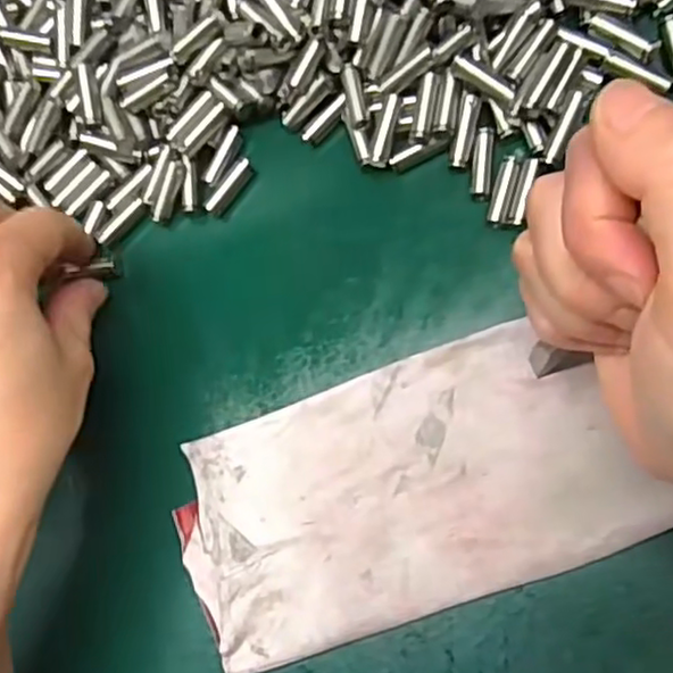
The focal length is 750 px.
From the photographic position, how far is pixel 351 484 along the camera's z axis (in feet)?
0.868

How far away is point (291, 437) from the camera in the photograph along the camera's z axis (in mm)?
275

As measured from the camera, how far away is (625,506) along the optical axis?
0.775 feet

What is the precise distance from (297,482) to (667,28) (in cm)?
20.6

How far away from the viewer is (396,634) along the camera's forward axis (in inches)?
9.90

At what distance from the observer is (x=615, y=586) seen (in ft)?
0.779

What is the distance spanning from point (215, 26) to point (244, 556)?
0.656ft

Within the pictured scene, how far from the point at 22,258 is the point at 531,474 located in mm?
179

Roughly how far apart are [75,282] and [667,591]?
0.240 m

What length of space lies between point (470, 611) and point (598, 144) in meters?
0.161

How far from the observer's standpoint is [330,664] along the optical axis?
0.839 ft

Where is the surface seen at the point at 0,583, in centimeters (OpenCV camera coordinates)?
(-9.9, 7.4, 21.9)

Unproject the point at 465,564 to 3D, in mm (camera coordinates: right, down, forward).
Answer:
(44, 78, 245)

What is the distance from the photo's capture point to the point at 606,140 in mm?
157

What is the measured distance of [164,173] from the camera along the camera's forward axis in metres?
0.306

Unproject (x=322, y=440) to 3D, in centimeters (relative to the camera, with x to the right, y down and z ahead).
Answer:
(-0.5, 4.0, 27.2)

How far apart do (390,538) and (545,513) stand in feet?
0.174

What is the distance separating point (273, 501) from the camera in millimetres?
271
